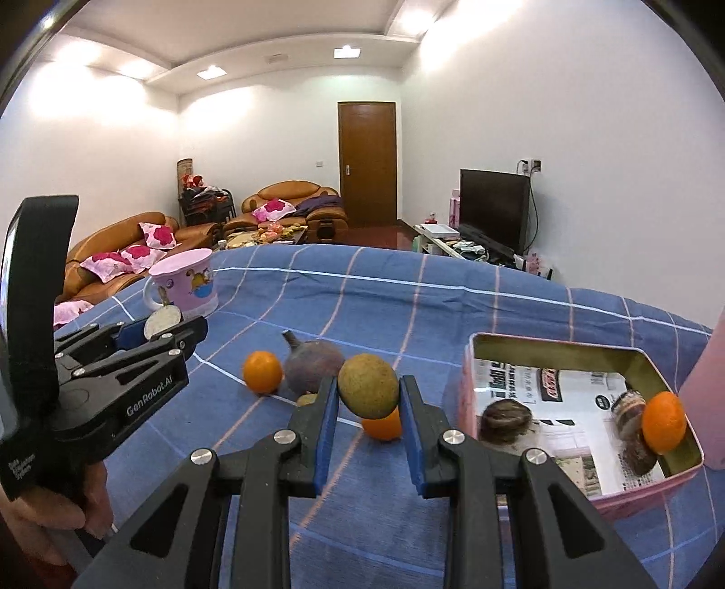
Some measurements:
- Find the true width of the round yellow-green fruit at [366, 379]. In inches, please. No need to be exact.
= 1
